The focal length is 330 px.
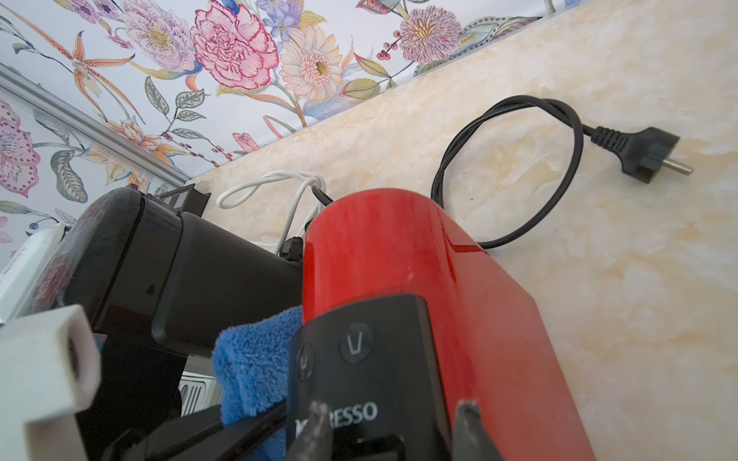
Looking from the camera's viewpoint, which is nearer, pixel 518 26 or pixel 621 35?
pixel 621 35

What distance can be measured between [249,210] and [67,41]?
39.5 cm

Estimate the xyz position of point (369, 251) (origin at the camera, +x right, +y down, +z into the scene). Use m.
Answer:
(0.000, 0.008, 0.133)

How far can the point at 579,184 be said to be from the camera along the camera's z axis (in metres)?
0.289

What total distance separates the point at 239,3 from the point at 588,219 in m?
0.515

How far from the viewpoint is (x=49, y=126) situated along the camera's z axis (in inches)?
28.61

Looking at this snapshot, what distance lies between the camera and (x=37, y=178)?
70.0cm

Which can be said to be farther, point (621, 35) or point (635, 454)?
point (621, 35)

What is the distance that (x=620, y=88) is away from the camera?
0.304 m

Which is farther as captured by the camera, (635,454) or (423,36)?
(423,36)

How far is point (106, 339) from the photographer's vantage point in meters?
0.207

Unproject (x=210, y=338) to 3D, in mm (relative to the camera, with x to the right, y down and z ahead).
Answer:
(-116, 74, 249)

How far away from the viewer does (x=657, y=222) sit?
0.789ft

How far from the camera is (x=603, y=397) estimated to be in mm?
216

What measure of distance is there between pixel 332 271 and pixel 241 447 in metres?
0.081

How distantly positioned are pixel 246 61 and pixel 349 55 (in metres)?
0.176

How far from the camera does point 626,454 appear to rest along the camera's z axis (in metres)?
0.197

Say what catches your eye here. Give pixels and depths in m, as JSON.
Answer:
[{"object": "plug", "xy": [650, 153], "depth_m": 0.232}]
